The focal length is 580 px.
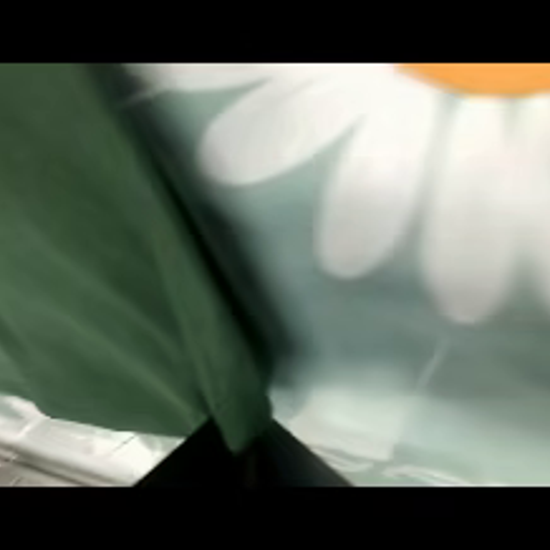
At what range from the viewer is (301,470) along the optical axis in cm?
13.6

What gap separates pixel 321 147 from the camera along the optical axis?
0.350ft

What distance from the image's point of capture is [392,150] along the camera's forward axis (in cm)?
10.2

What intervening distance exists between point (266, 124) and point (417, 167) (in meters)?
0.028

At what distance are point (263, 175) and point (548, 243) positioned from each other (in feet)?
0.175

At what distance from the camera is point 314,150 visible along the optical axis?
4.24 inches

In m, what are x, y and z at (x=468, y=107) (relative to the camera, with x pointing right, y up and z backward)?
(0.029, 0.025, -0.091)

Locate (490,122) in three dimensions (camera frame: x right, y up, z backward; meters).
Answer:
(0.033, 0.023, -0.092)

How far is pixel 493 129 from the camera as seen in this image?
93 millimetres

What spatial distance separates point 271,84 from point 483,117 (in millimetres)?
34

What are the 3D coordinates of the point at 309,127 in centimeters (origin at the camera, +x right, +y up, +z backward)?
(0.6, 2.6, -10.4)

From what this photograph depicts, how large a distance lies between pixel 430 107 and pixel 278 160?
1.20 inches

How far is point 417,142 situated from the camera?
0.099 metres

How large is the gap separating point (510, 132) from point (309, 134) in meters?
0.033

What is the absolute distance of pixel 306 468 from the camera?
13.9 cm

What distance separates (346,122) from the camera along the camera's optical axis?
10.1 centimetres

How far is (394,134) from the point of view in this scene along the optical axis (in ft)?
0.326

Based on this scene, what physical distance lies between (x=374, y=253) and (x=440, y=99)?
3.8 cm
